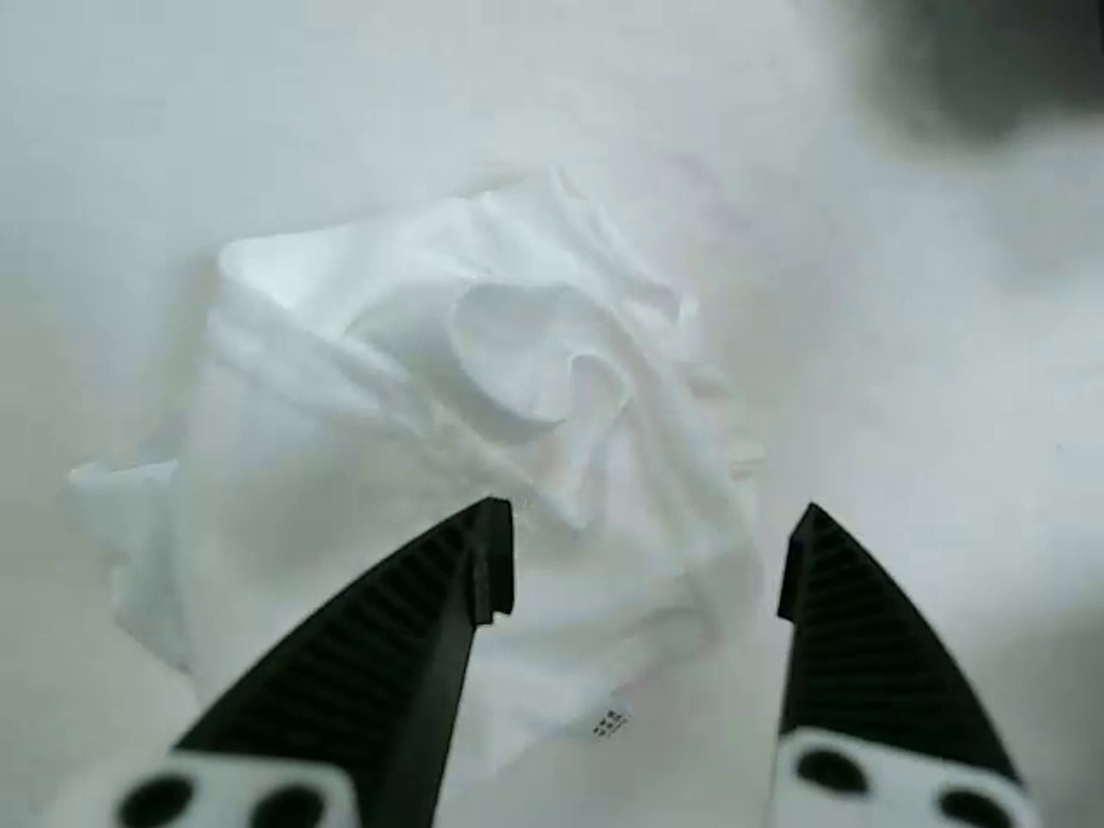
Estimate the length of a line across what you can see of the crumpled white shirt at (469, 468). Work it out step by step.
Actual size ~ 20.3 cm
Edge pixels: (112, 599), (725, 376)
Apparent size = sqrt((725 - 112)**2 + (599 - 376)**2) = 652 px
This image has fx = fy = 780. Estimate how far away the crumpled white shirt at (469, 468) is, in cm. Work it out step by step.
Distance = focal length * actual size / apparent size = 780 * 20.3 / 652 = 24.3 cm
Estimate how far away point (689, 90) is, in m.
0.204
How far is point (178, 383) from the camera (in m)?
0.231
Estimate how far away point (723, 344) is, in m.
0.219
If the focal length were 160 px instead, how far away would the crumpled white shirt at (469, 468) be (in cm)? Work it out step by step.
Distance = focal length * actual size / apparent size = 160 * 20.3 / 652 = 5.0 cm
